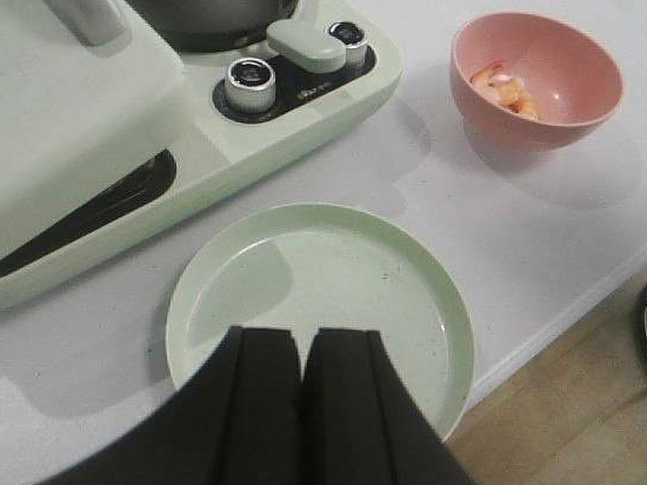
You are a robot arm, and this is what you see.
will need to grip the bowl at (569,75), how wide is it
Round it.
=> 13 cm
